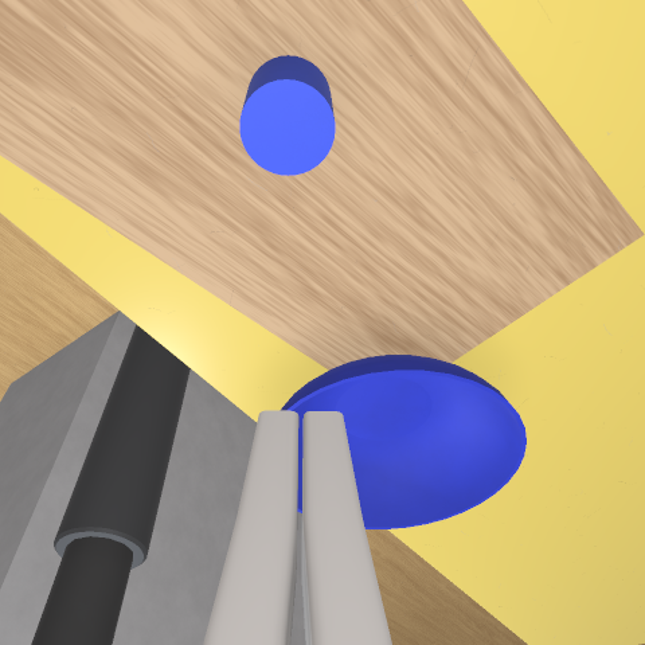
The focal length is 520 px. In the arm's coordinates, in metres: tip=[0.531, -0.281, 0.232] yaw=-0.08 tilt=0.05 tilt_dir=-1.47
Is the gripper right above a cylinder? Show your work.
Cylinder: at (288, 116)
Going straight down, the gripper lands at: (301, 146)
Error right in the picture ~ -0.005 m
Error up in the picture ~ 0.014 m
Picture right, in the arm's axes = (cos(yaw), sin(yaw)) = (cos(-0.08), sin(-0.08)) = (0.997, -0.080)
Picture up, in the arm's axes = (-sin(yaw), cos(yaw)) = (0.080, 0.997)
Move = error right * picture right + error up * picture up = -0.005 * (0.997, -0.080) + 0.014 * (0.080, 0.997) = (-0.004, 0.014) m
Target = tip + move = (0.531, -0.281) + (-0.004, 0.014) = (0.527, -0.267) m
Distance to move = sqrt((-0.004)**2 + 0.014**2) = 0.015 m
Lined up (within 0.02 m)? 0.015 < 0.02, so yes
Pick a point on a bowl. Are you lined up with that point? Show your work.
Bowl: at (417, 436)
Going straight down, the gripper lands at: (301, 146)
Error right in the picture ~ 0.097 m
Error up in the picture ~ -0.251 m
Picture right, in the arm's axes = (cos(yaw), sin(yaw)) = (cos(-0.08), sin(-0.08)) = (0.997, -0.080)
Picture up, in the arm's axes = (-sin(yaw), cos(yaw)) = (0.080, 0.997)
Move = error right * picture right + error up * picture up = 0.097 * (0.997, -0.080) + (-0.251) * (0.080, 0.997) = (0.077, -0.258) m
Target = tip + move = (0.531, -0.281) + (0.077, -0.258) = (0.608, -0.539) m
Distance to move = sqrt(0.077**2 + (-0.258)**2) = 0.269 m
Lined up (within 0.02 m)? 0.269 >= 0.02, so no
